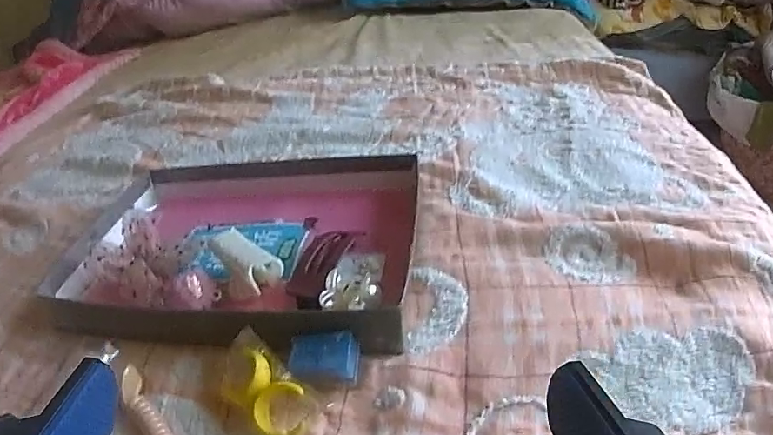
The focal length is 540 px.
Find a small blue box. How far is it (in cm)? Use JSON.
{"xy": [319, 360], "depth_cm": 32.4}
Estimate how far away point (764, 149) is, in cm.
104.9
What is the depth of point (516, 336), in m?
0.337
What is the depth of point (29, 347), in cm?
39.3
